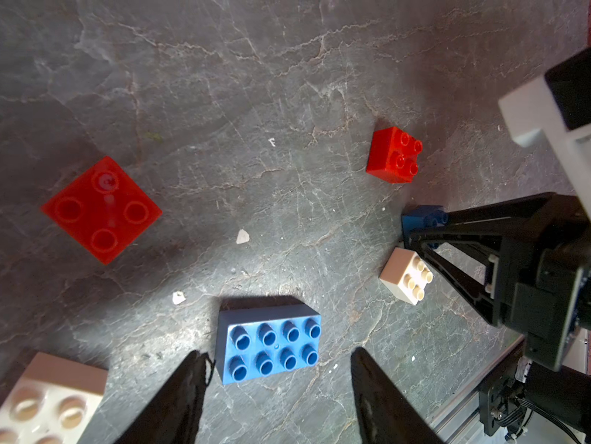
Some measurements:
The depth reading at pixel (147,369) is 13.0cm.
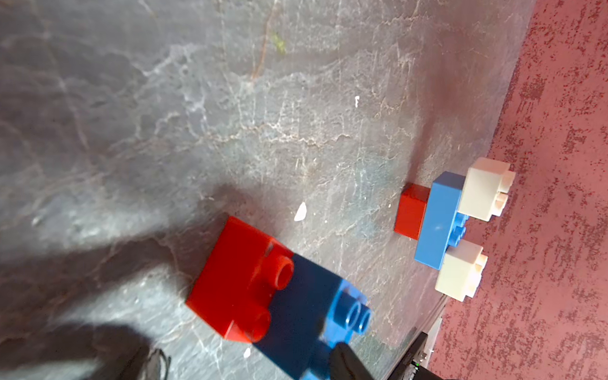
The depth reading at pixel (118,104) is 6.6cm.
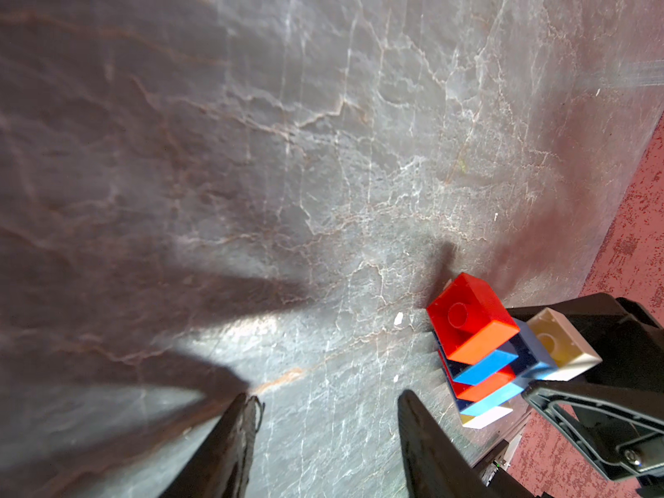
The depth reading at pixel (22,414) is 6.0cm.
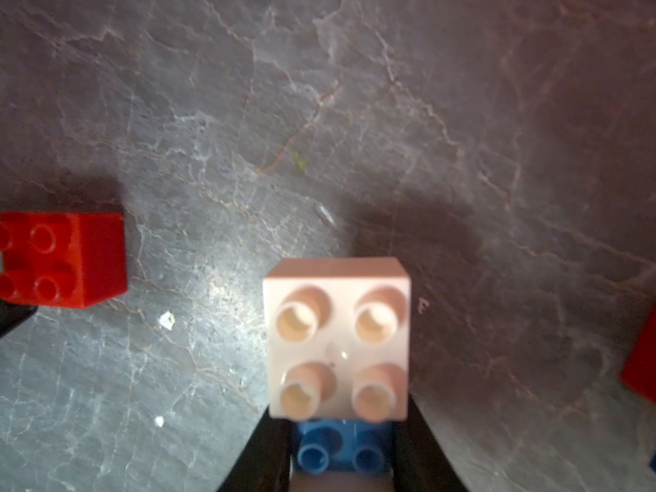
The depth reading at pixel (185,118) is 10.9cm.
